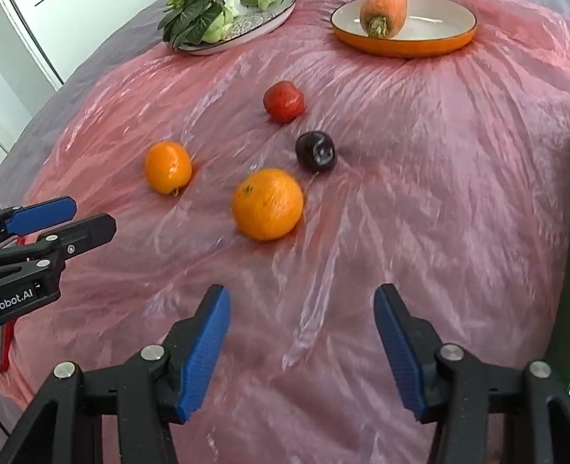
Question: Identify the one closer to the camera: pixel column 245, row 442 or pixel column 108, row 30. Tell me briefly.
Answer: Pixel column 245, row 442, it seems.

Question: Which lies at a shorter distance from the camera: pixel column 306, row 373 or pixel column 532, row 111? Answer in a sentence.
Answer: Pretty sure it's pixel column 306, row 373.

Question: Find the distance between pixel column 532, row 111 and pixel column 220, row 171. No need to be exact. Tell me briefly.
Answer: About 25 cm apart.

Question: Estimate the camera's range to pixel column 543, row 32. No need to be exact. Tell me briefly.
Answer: 21 cm or so.

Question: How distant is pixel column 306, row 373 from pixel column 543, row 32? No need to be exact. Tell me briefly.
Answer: Looks like 40 cm.

